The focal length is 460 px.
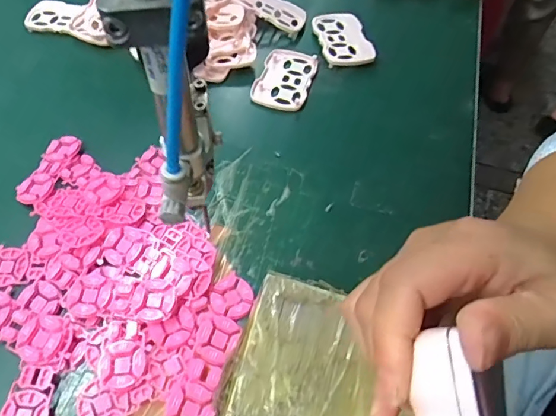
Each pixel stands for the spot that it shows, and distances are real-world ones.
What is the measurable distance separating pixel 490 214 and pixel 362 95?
1078mm

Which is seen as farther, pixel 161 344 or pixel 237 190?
pixel 237 190

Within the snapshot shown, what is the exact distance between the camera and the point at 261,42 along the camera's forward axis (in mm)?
551

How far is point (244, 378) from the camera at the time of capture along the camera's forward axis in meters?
0.284

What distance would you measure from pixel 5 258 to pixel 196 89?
23.9cm

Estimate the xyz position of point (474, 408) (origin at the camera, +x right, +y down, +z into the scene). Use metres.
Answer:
(0.065, 0.066, 0.168)

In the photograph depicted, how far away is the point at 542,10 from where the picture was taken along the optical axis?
4.673 feet

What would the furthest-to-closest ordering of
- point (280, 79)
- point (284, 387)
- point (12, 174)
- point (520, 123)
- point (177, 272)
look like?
point (520, 123) → point (280, 79) → point (12, 174) → point (177, 272) → point (284, 387)

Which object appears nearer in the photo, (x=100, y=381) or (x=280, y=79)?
(x=100, y=381)

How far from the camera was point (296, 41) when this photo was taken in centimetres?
52.1

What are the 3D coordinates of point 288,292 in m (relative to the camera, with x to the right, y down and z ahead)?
(0.006, 0.056, 0.317)

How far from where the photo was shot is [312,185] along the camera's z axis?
400mm

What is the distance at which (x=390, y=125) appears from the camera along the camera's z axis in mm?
451

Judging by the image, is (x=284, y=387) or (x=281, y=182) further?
(x=281, y=182)

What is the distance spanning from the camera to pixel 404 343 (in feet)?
0.588

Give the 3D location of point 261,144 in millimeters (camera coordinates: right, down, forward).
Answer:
(-16, -60, 422)

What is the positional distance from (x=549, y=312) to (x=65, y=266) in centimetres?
29.3

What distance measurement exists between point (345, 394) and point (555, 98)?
68.64 inches

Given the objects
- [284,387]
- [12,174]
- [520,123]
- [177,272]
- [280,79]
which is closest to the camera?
[284,387]

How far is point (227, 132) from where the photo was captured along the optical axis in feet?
1.393

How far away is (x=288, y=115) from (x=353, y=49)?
12.0cm

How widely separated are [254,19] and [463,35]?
0.249 meters

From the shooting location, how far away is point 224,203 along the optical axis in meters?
0.382
